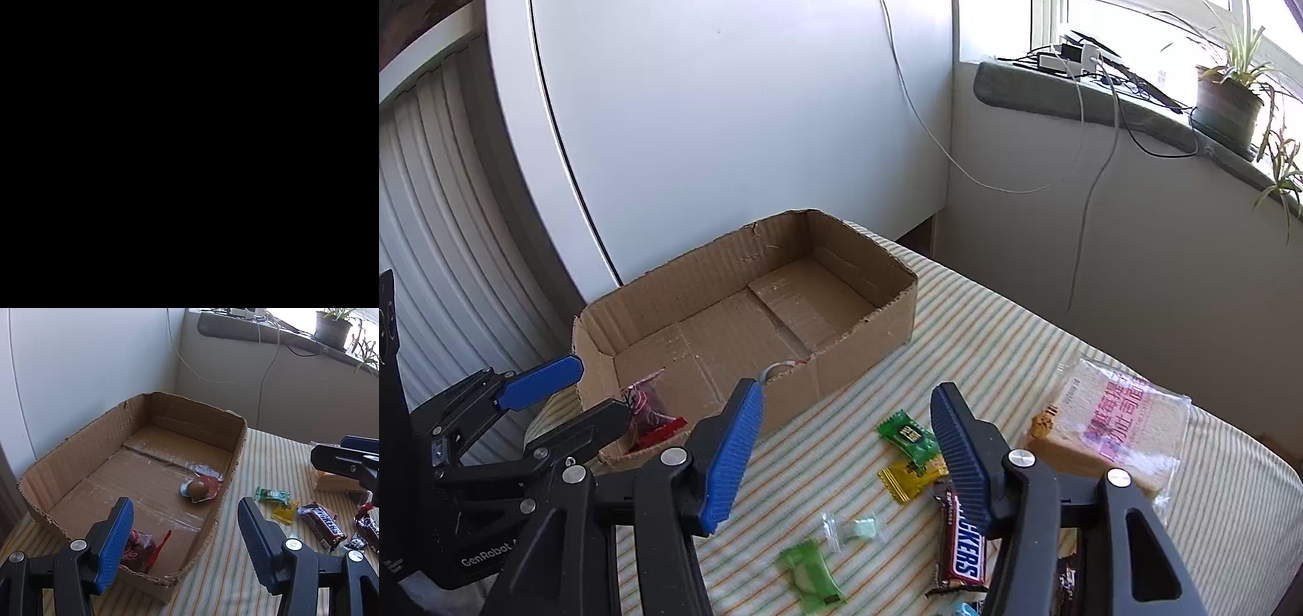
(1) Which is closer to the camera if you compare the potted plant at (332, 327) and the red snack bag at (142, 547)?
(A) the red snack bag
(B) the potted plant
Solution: (A) the red snack bag
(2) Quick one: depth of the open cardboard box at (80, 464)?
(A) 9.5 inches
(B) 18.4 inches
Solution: (A) 9.5 inches
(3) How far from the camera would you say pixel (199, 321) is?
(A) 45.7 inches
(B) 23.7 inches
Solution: (B) 23.7 inches
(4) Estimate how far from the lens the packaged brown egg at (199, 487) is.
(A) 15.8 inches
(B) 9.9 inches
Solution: (B) 9.9 inches
